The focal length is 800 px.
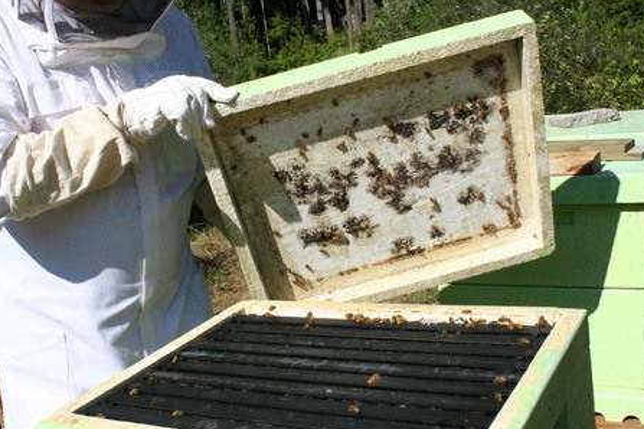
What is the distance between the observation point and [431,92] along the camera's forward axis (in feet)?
6.32

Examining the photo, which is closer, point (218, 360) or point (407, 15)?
point (218, 360)

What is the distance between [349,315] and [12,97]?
0.93 meters

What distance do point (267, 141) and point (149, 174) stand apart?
1.01ft

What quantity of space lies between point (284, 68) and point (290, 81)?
49.2 ft

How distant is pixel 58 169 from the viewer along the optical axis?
66.6 inches

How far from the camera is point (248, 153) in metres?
1.97

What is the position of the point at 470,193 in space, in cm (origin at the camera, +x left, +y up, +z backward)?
(-37, 5, -203)

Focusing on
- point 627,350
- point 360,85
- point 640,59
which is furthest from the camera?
point 640,59

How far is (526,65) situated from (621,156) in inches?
25.3

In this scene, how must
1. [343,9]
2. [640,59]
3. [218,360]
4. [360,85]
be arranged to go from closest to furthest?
[218,360] < [360,85] < [640,59] < [343,9]

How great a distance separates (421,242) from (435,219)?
7 cm

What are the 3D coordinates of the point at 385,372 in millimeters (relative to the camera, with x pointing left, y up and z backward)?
(-108, -269, -1376)

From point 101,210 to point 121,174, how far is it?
104mm

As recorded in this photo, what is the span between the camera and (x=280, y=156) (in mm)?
1987

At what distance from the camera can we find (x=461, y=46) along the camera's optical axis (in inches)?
71.1

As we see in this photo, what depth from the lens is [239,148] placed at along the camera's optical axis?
1966 millimetres

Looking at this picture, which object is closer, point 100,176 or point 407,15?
point 100,176

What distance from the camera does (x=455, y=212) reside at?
2.04m

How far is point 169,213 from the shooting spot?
2.04 m

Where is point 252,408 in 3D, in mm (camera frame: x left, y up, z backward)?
(113, -316, -1315)

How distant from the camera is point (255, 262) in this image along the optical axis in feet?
6.78

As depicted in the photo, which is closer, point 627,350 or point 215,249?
point 627,350
